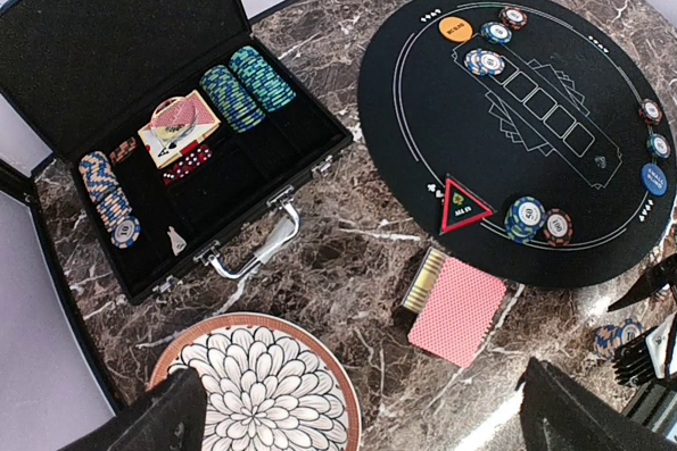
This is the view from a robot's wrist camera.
Which of right or left would make the claim 'the red triangle marker near [463, 209] isn't on the gripper's ___' a lie, judging by the camera view? Return JSON.
Answer: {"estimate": "right"}
Would the NumPy slice img[:, :img.shape[1] // 2] include the part of the black case near [117, 33]? Return JSON.
Answer: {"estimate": "yes"}
